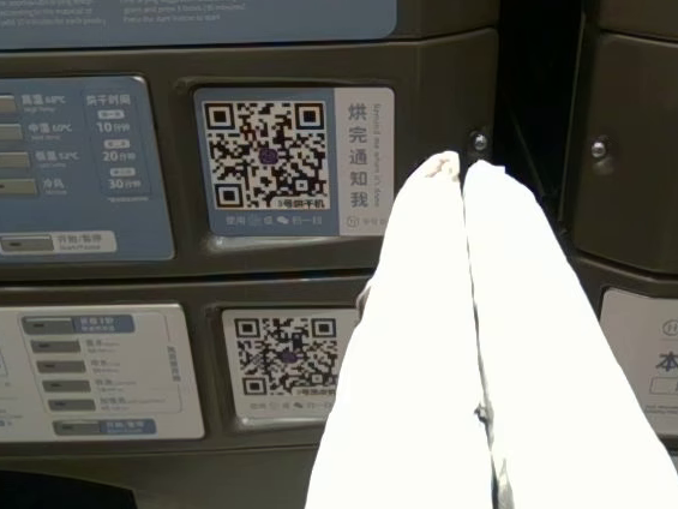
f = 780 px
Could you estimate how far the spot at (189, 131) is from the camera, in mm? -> approx. 404 mm
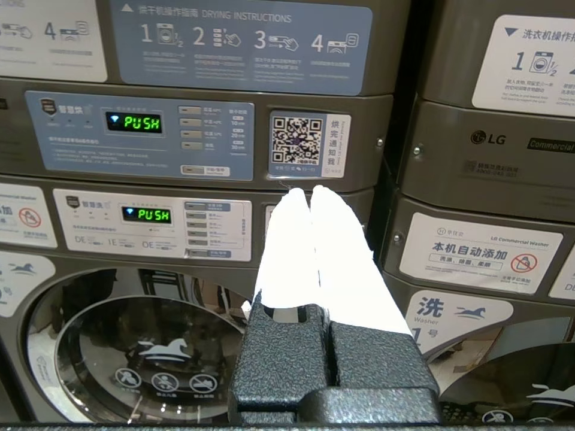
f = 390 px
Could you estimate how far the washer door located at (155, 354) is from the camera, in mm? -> approx. 717 mm
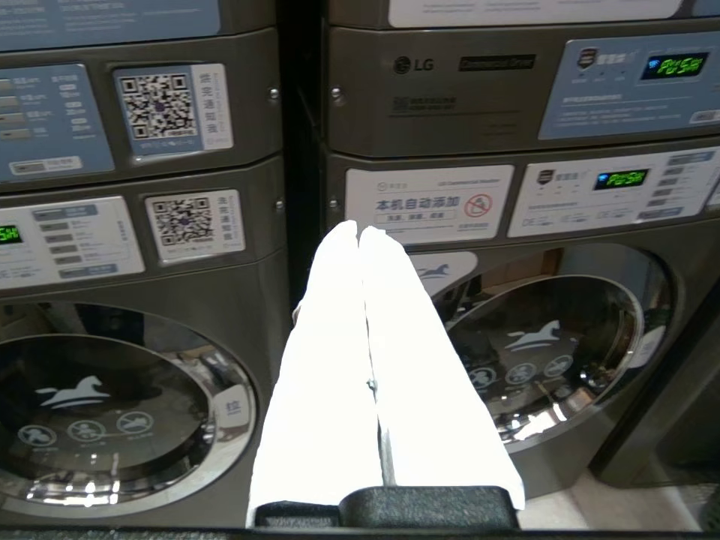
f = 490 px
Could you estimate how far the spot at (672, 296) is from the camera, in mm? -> approx. 844 mm
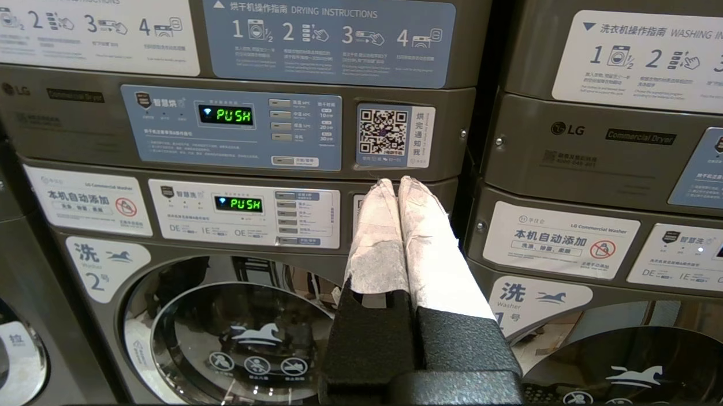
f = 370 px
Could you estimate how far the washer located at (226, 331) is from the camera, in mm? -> approx. 721 mm
